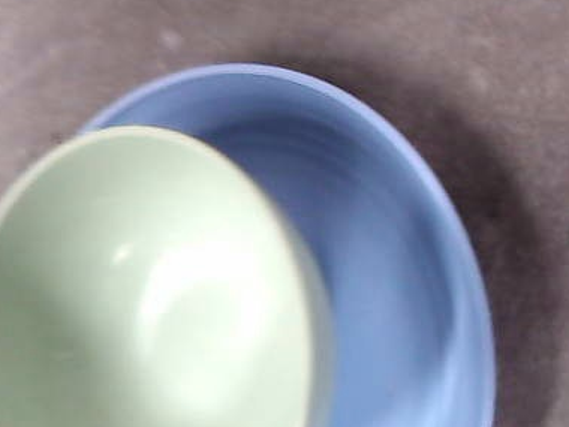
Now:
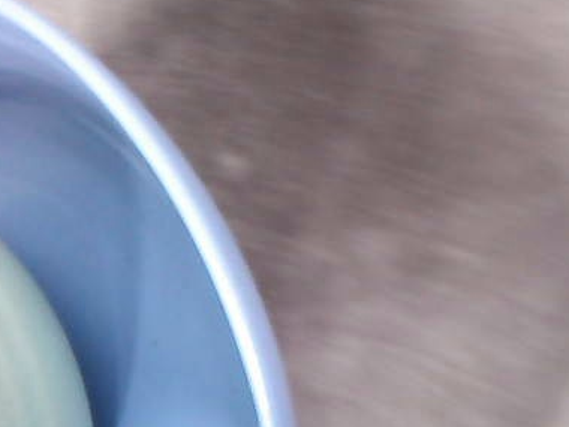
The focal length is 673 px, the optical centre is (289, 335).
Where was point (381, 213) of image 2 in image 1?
[277, 50]
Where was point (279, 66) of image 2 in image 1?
out of view
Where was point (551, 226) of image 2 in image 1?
[399, 32]
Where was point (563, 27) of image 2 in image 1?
out of view
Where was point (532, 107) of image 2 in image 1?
out of view
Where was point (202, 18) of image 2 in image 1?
out of view
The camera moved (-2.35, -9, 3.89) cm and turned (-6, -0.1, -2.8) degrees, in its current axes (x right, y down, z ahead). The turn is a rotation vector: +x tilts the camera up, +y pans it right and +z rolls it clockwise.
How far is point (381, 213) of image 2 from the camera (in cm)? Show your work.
In image 1: (277, 50)
Lens distortion: small
Corrected for the turn = (277, 50) rotated by (6, 0.1, 2.8) degrees = (294, -38)
Parallax in y = -38 − 213 = -251 px
Pixels from centre = -38 − 335 = -373 px
Depth = (focal length × move down − pixels from centre × move ahead) / parallax = (673 × (-9) − (-373) × 3.89) / (-251) = (-6057 − (-1450.97)) / (-251) = -4606.03 / (-251) = 18.4 cm
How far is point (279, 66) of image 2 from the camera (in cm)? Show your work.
In image 1: out of view, so can't triangulate
Depth by eye ≈ 19.8 cm
